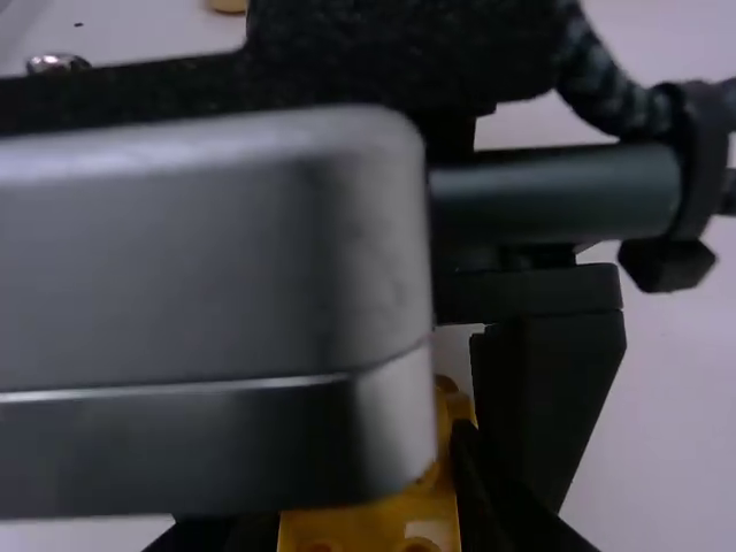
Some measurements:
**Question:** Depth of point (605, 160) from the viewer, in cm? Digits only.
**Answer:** 5.7

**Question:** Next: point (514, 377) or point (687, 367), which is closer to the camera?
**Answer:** point (514, 377)

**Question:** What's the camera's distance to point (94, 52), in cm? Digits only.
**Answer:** 30.2

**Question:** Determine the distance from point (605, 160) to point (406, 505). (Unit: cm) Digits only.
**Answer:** 6.8

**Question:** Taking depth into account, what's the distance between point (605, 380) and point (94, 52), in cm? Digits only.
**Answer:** 36.1

